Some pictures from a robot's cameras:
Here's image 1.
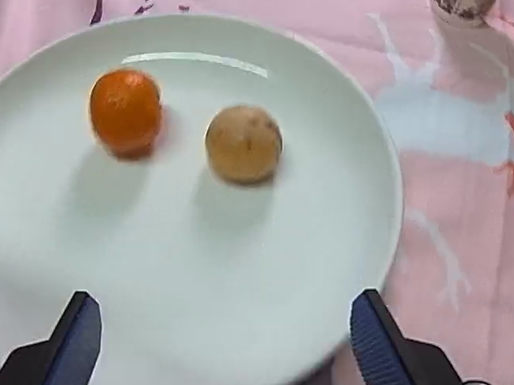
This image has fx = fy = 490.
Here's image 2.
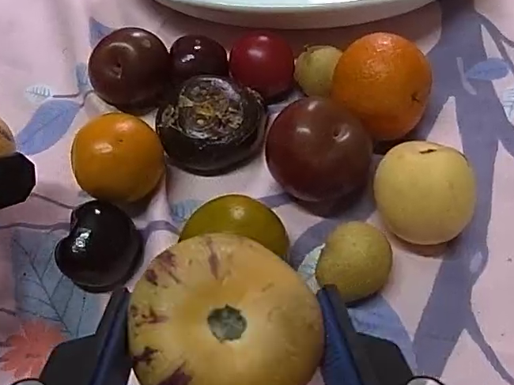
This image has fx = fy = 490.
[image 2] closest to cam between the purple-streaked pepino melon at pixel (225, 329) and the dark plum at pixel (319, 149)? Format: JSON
{"estimate": "purple-streaked pepino melon"}
